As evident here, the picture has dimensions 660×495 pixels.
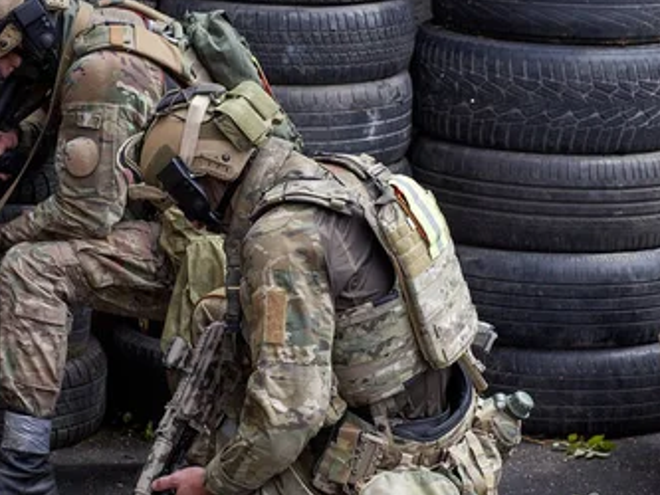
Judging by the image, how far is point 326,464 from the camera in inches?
419

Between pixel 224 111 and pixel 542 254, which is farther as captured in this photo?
pixel 542 254

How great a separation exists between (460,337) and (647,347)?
4124 millimetres

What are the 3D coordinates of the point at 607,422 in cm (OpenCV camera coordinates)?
(101, 64, 1470)

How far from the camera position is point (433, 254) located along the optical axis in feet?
34.7

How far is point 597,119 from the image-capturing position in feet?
47.5

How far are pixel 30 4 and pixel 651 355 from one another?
3.25 m

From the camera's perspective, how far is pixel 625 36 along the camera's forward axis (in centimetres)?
1462

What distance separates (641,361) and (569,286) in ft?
1.44

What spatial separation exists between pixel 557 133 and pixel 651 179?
41 centimetres

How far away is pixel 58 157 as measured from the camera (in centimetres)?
1266

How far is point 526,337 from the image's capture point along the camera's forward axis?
14.6 m

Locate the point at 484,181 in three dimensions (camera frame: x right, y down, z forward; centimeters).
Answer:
(56, -24, 1467)

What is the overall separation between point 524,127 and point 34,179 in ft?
6.54

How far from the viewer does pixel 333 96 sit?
14101 mm

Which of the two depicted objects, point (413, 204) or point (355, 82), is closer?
point (413, 204)

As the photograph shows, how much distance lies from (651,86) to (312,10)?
54.3 inches

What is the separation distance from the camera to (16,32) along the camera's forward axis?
12639 mm

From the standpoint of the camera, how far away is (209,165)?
34.0 feet

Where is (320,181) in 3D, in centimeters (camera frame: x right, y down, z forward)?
(-3, -17, 1040)

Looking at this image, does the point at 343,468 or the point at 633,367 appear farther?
the point at 633,367
